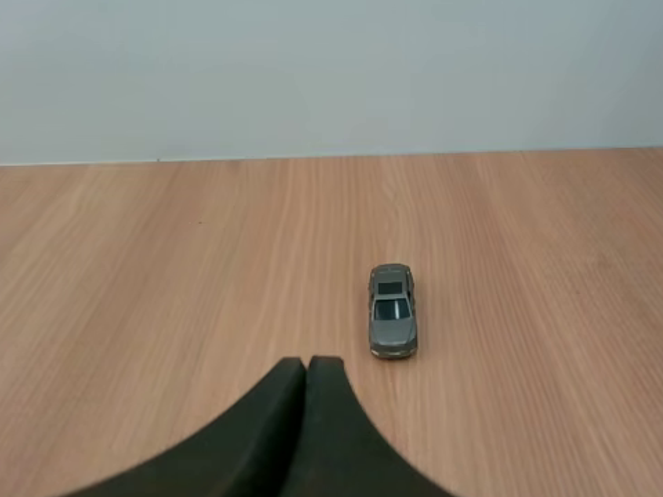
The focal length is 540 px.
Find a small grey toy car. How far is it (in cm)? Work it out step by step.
Position in the image: (391, 283)
Endpoints: (369, 311), (415, 311)
Span in the image = 415 − 369 = 46 px
True span ≈ 2.5 cm
Distance = focal length × true span / span in the image = 540 × 2.5 / 46 = 29.3 cm
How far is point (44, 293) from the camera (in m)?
0.339
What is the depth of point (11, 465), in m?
0.241
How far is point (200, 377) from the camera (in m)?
0.280
